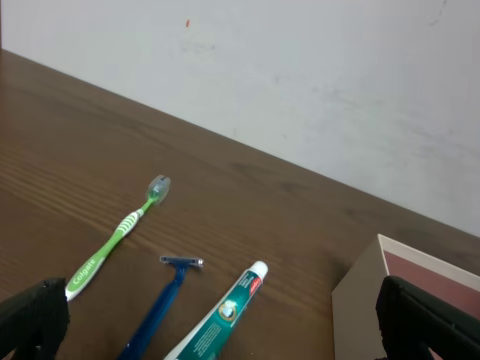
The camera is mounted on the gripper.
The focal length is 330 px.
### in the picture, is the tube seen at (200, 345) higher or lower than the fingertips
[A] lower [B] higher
[A]

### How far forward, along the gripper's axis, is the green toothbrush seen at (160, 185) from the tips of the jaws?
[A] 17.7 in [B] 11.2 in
[B]

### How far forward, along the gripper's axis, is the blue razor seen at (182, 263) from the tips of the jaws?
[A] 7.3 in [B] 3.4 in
[A]

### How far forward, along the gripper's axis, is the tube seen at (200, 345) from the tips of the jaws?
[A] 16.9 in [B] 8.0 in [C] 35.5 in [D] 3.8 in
[D]

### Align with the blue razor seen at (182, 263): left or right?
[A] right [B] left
[B]

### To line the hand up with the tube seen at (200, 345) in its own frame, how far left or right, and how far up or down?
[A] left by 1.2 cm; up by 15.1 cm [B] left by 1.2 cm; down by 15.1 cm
[B]

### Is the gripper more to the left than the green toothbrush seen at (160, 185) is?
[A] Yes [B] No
[B]

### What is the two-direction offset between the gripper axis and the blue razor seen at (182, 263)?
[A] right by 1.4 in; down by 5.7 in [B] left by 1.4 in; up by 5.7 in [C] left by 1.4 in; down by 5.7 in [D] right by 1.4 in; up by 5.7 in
[C]

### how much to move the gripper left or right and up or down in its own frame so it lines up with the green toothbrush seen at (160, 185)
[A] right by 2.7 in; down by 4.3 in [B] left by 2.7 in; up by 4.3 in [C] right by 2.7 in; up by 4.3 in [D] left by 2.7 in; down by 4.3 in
[D]

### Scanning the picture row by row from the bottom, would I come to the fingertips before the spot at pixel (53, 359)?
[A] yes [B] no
[B]

